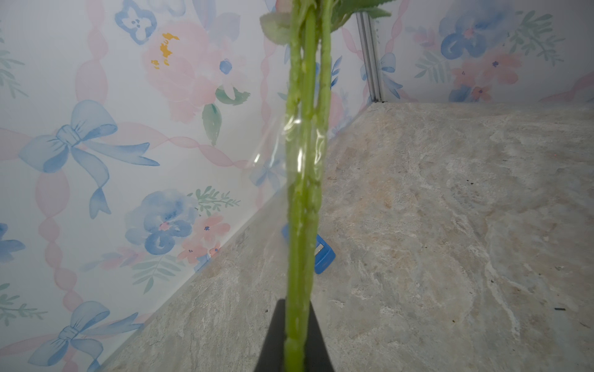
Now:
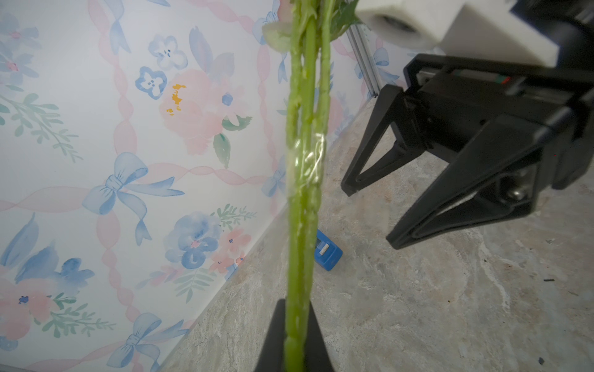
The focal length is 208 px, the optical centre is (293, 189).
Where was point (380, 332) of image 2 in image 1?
[375, 348]
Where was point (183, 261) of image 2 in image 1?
[147, 245]
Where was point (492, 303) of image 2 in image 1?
[500, 328]
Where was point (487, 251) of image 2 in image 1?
[494, 271]
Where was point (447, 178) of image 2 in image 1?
moved
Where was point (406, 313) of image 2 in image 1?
[405, 330]
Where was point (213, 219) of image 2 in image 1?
[190, 201]
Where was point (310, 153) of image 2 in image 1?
moved
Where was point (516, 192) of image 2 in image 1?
moved
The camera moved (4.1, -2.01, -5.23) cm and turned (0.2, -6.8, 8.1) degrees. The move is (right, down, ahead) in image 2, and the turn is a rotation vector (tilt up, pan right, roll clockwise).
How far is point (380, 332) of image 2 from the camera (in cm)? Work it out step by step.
In image 1: (375, 348)
Lens distortion: small, but non-square pixels can throw off triangulation
Depth by eye ≈ 32.5 cm
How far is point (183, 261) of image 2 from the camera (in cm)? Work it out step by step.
In image 1: (147, 245)
Lens distortion: small
Without the rotation = (147, 245) rotated by (-0.2, 6.8, -8.1) degrees = (189, 259)
Shift in x = 189 − 183 = 6 px, too small to triangulate
Depth by eye ≈ 56.4 cm
